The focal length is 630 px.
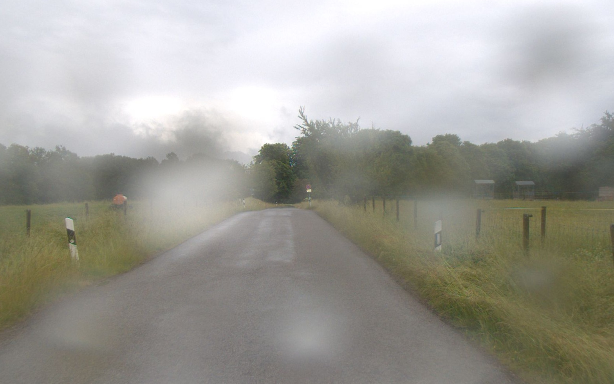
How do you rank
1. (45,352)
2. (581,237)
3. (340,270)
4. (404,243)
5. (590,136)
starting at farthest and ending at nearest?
(590,136), (581,237), (404,243), (340,270), (45,352)

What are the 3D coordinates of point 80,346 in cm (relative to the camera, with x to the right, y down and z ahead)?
(-228, 148, 637)

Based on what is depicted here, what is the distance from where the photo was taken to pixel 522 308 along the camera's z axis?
6.55 m

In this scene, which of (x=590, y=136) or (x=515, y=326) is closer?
(x=515, y=326)

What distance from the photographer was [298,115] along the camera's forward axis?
56525mm

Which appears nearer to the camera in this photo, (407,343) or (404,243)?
(407,343)

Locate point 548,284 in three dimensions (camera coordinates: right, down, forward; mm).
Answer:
(2999, 1095, 7864)

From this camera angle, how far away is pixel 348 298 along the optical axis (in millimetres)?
8855

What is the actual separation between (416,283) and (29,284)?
6149 millimetres

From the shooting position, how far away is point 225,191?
58597 mm

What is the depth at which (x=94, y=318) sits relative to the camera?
25.4 ft

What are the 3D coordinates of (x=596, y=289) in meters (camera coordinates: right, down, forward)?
(3.36, 1.08, 7.36)

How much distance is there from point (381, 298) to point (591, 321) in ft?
9.66

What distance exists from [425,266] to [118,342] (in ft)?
17.8

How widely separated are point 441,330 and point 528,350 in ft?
3.57

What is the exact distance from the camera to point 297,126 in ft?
193

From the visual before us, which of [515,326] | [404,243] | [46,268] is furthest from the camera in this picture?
[404,243]

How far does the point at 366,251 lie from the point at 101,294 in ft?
28.0

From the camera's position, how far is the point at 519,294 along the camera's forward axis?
7.88 meters

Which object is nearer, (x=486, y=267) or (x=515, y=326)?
(x=515, y=326)

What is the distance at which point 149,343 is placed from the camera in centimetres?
642

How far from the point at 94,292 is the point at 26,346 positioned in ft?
11.4

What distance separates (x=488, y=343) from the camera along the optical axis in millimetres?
6908
